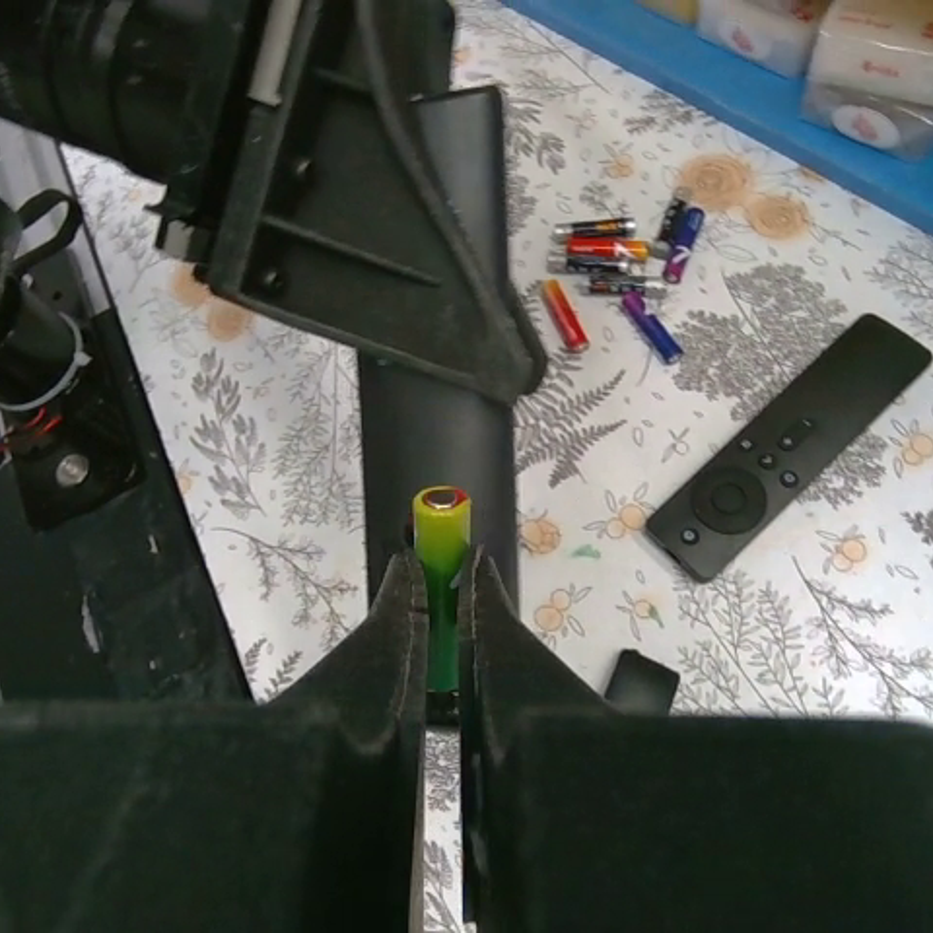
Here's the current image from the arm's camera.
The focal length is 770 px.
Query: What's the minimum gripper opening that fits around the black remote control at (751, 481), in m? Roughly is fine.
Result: roughly 0.04 metres
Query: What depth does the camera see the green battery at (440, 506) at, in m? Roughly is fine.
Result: roughly 0.14 metres
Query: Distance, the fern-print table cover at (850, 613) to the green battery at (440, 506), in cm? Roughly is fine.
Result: roughly 26 centimetres
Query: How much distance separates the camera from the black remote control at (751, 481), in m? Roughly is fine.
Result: roughly 0.34 metres
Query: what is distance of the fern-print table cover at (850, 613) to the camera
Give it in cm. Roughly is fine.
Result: roughly 32 centimetres
